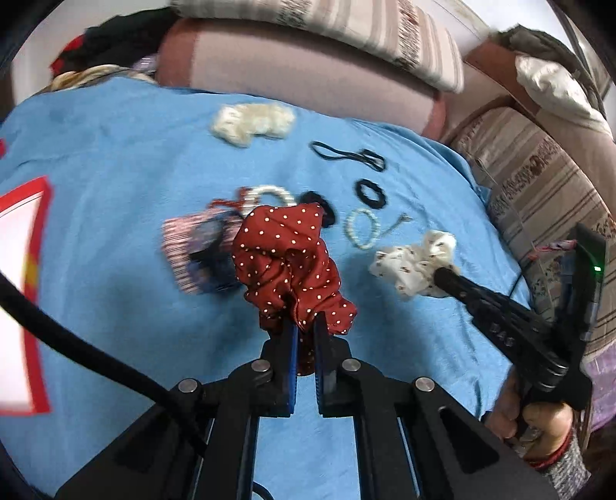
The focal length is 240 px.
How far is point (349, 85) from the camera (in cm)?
43.8
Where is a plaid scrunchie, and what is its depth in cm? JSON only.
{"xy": [193, 250], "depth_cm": 17.3}
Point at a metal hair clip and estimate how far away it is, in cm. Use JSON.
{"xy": [397, 223], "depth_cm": 32.9}
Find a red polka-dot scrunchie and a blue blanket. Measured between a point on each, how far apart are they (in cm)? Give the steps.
Red polka-dot scrunchie: at (285, 254), depth ≈ 11.9 cm
Blue blanket: at (116, 154), depth ≈ 22.1 cm
Gap in the image plane ≈ 28.6 cm
Depth gap = 22.1 - 11.9 = 10.2 cm
Straight-line distance = sqrt(gap in the image plane^2 + depth gap^2) = sqrt(28.6^2 + 10.2^2) = 30.4 cm
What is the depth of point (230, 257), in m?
0.187
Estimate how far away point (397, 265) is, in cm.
20.3
